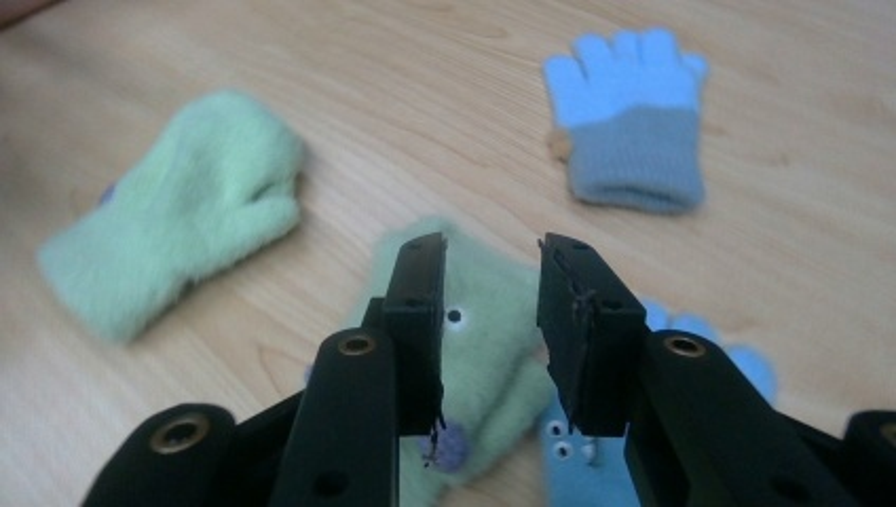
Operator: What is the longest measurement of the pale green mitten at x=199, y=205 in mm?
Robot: About 109 millimeters.
